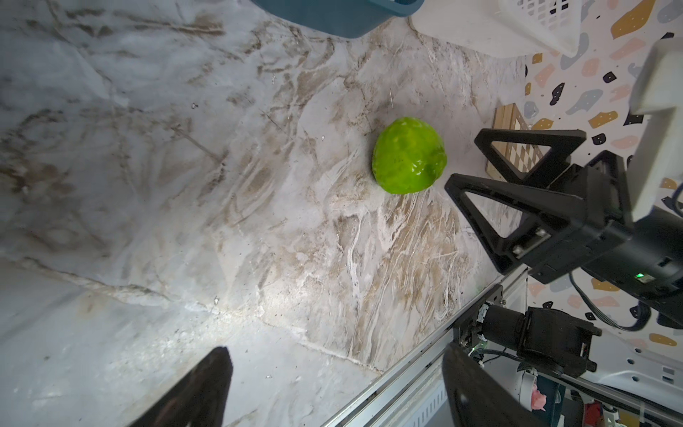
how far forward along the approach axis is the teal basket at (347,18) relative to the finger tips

7 inches

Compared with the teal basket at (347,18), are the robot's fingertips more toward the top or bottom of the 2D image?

bottom

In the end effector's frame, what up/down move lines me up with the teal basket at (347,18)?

5 inches up

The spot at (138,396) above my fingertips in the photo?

no

